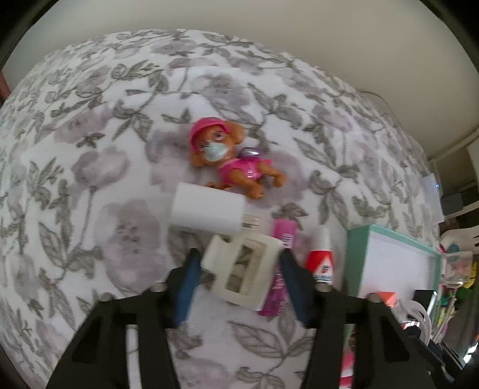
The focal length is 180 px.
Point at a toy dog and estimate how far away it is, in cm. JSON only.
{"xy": [213, 138], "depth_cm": 12.9}
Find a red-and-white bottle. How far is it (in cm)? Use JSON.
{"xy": [320, 264], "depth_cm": 13.5}
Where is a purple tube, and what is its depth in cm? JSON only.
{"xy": [285, 229], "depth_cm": 14.5}
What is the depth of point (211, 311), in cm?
12.5
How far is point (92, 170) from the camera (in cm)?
13.1
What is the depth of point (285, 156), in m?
0.161
